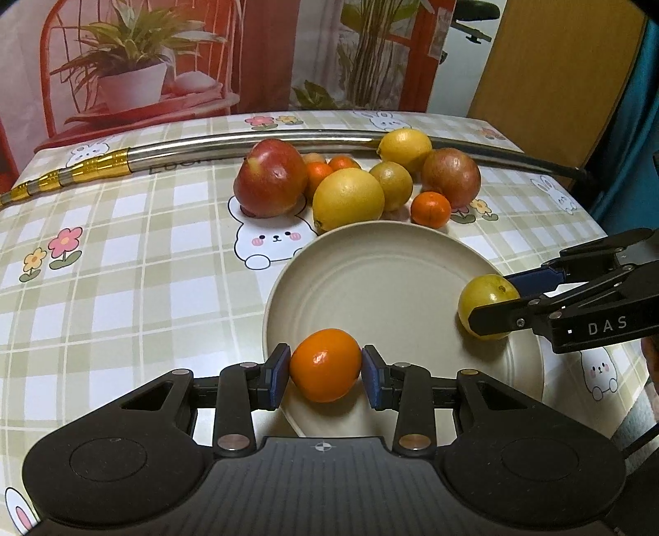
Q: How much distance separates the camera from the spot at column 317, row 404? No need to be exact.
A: 16 cm
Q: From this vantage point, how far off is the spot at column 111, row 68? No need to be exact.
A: 36 cm
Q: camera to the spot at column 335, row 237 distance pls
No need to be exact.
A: 22 cm
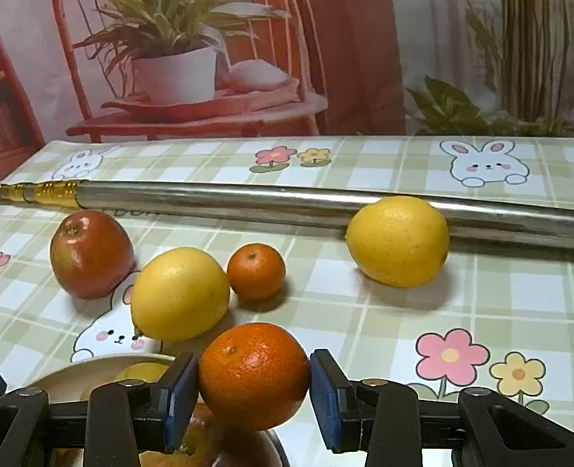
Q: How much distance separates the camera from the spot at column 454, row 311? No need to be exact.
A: 27 cm
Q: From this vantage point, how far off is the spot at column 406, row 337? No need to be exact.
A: 26 cm
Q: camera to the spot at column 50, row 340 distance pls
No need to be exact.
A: 30 cm
